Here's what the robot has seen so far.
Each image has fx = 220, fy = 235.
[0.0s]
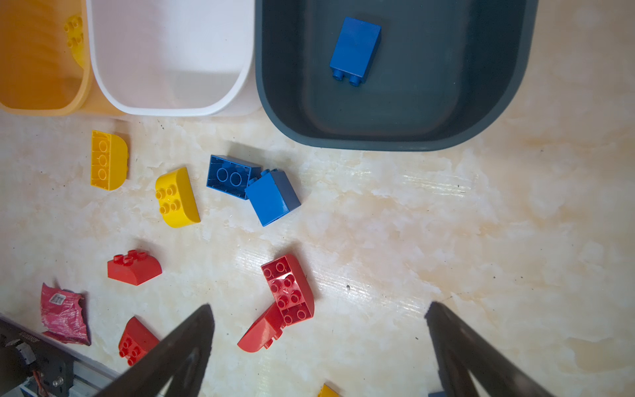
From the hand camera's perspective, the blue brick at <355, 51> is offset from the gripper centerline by 10.0 centimeters up.
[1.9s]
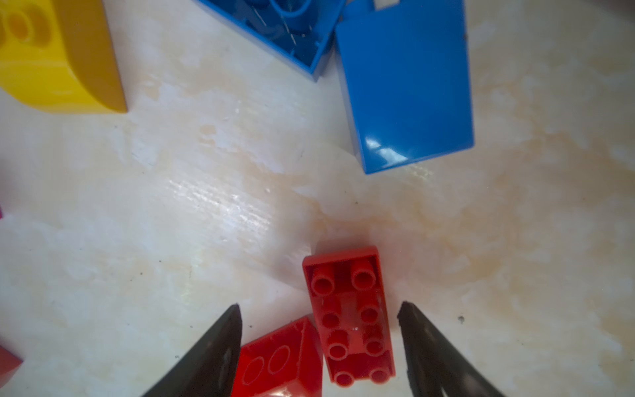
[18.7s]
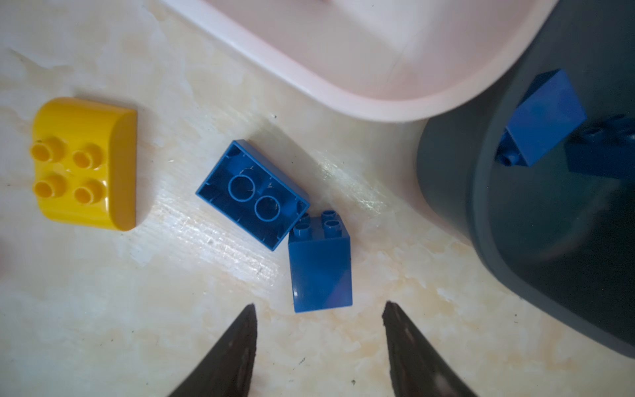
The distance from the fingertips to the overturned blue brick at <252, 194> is 6.1 centimeters.
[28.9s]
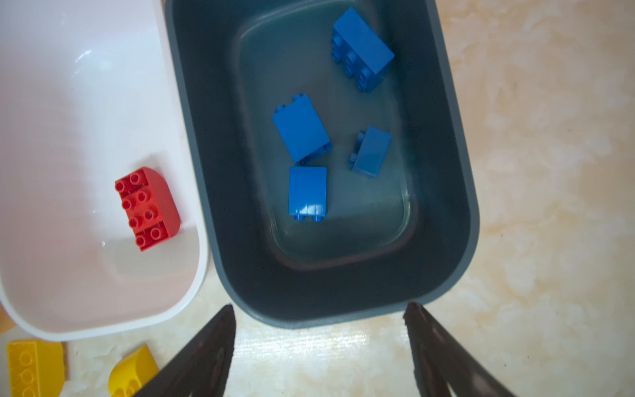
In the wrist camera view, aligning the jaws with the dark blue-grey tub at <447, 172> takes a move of 8.4 centimeters right and 3.2 centimeters up.
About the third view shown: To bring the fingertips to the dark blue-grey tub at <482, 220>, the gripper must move 5.6 centimeters right, 4.5 centimeters up and 0.1 centimeters forward.
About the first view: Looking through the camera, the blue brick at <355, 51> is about 18.4 centimeters away.
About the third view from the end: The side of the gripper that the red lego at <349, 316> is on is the right.
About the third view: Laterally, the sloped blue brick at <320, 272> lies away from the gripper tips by 0.2 centimeters right.
